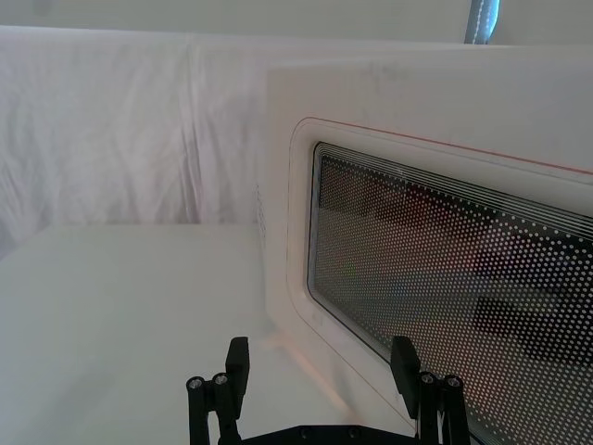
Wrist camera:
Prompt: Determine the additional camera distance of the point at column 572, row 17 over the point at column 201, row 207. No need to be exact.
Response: 19 cm

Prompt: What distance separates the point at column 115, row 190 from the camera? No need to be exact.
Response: 65 cm

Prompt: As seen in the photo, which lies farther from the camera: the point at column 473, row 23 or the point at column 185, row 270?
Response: The point at column 473, row 23

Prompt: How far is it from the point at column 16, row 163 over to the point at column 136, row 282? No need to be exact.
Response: 37 cm

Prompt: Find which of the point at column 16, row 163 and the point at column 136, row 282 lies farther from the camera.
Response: The point at column 16, row 163

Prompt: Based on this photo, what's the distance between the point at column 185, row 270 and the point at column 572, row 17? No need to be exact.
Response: 105 cm

